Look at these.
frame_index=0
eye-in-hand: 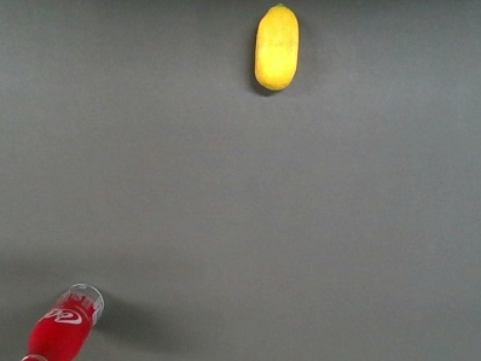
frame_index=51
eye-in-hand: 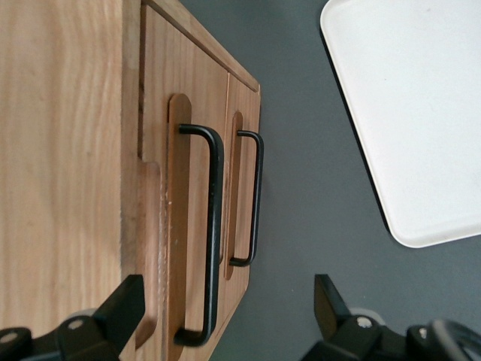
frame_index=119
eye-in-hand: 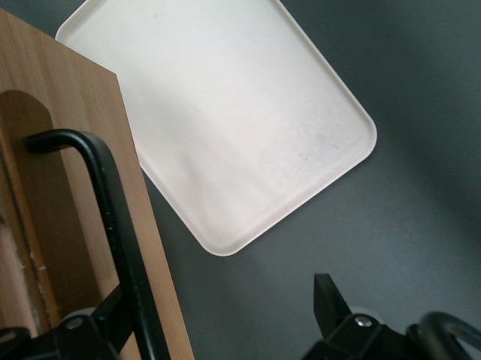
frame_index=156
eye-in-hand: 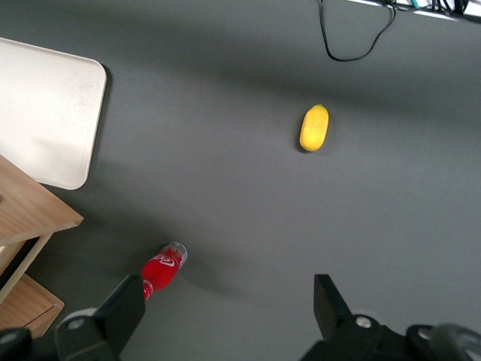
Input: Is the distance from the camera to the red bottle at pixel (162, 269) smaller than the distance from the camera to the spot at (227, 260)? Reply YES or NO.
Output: YES
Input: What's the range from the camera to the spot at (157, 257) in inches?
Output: 20.3
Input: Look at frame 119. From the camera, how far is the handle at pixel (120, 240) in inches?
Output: 4.7
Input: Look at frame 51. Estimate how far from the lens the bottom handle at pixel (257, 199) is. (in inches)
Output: 13.4
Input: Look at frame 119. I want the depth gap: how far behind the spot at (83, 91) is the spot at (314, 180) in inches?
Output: 7.5
